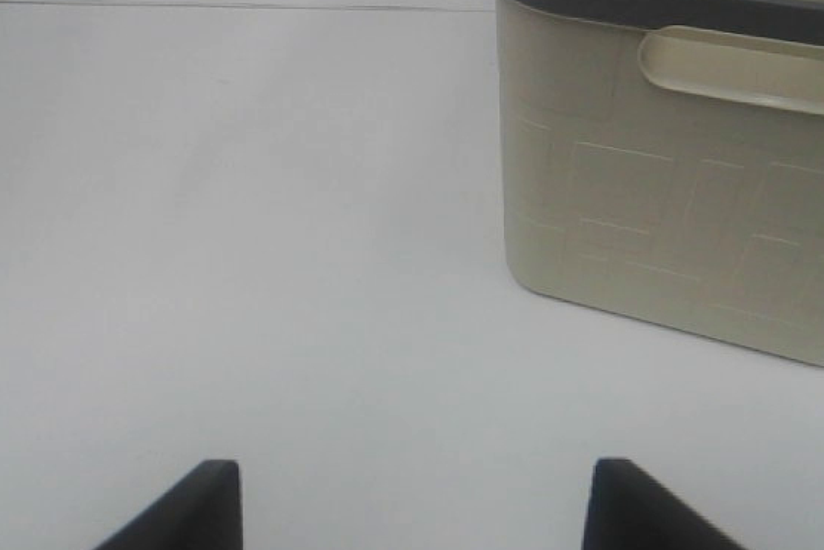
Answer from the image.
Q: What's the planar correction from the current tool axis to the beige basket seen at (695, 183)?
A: The lateral and vertical move bringing the gripper in line with the beige basket seen at (695, 183) is 5.3 in right and 0.4 in up.
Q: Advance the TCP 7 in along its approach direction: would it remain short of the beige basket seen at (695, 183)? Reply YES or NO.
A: YES.
